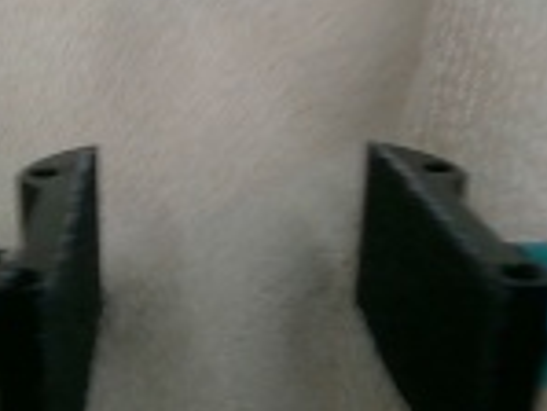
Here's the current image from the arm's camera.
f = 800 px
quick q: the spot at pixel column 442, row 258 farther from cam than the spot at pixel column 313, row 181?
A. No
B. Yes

A.

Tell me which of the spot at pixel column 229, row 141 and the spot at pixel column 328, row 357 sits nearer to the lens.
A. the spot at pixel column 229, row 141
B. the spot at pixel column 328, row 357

B.

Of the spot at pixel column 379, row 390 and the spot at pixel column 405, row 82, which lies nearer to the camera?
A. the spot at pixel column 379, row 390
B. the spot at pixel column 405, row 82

A.

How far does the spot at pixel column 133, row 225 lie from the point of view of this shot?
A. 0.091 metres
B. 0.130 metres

B.

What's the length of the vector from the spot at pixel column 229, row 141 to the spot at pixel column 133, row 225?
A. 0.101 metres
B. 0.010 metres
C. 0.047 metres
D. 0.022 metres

D.

